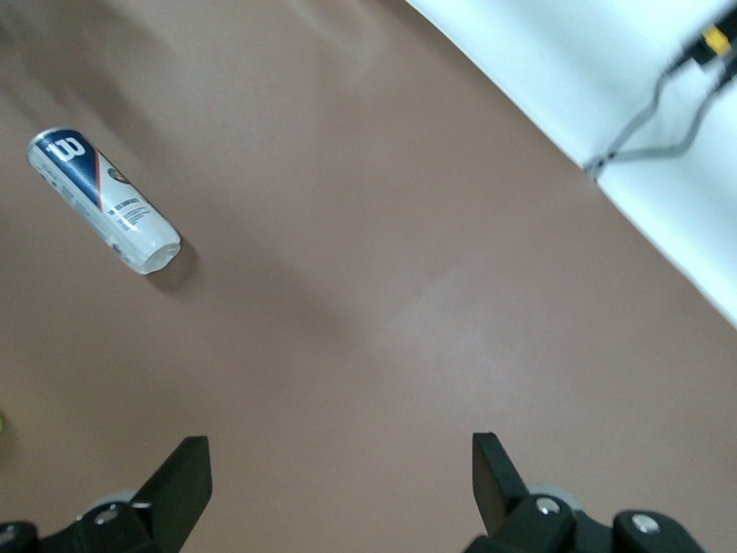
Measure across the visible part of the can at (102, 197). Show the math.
Actual size: about 6.9 cm
Edge pixels: (83, 217), (124, 177)
Apparent size = sqrt((124 - 83)^2 + (217 - 177)^2) = 57 px
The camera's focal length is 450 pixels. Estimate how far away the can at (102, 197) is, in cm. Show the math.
Distance = focal length * actual size / apparent size = 450 * 6.9 / 57 = 54.5 cm
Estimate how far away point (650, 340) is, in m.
0.589
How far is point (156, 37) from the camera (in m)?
0.644
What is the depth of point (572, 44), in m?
0.559
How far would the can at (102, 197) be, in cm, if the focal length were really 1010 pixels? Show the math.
Distance = focal length * actual size / apparent size = 1010 * 6.9 / 57 = 122.3 cm
